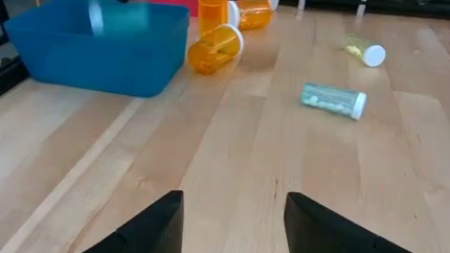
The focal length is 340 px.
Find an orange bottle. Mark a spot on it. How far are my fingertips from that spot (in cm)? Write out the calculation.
Where the fingertips would meet: at (236, 209), depth ~ 11.0 cm
Orange bottle: at (212, 0), depth ~ 45.2 cm
Forward = object depth - fingertip depth = 45.2 - 11.0 = 34.2 cm
Right of the fingertips ~ 0.1 cm
Down from the fingertips ~ -21.9 cm
Distance = sqrt(forward**2 + right**2 + down**2) = sqrt(34.2**2 + 0.1**2 + (-21.9)**2) = 40.6 cm
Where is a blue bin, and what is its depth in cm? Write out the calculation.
Location: (119, 63)
Edge pixels: (8, 37), (184, 54)
Apparent span = sqrt((184 - 8)**2 + (54 - 37)**2) = 177 px
True span ~ 19.9 cm
Depth = focal length * true span / apparent span = 340 * 19.9 / 177 = 38.2 cm
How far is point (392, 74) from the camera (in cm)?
43.0
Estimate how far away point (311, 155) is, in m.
0.304
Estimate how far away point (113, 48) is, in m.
0.344
